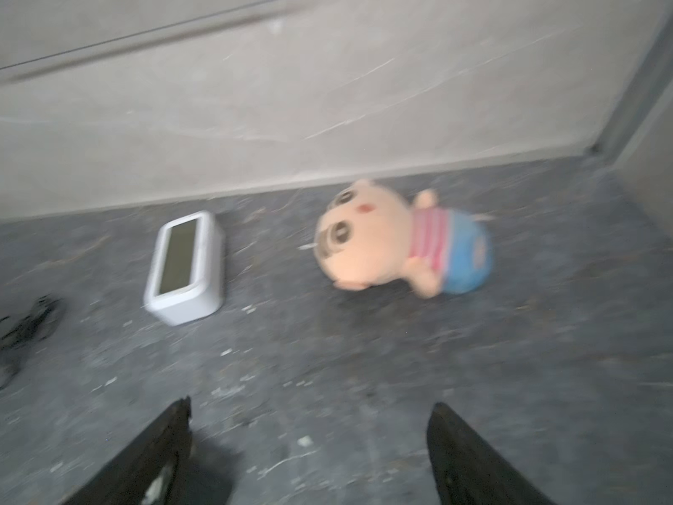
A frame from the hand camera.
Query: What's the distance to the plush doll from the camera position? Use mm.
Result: Approximately 268 mm.
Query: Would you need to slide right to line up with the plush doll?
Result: Yes.
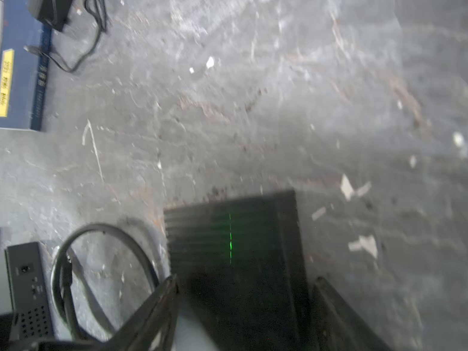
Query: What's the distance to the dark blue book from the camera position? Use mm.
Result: Approximately 273 mm.
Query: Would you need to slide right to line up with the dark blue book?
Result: No.
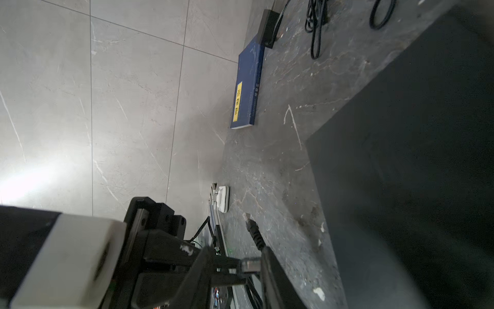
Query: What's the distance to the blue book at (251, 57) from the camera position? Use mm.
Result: Approximately 390 mm.
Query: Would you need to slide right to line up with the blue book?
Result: Yes.
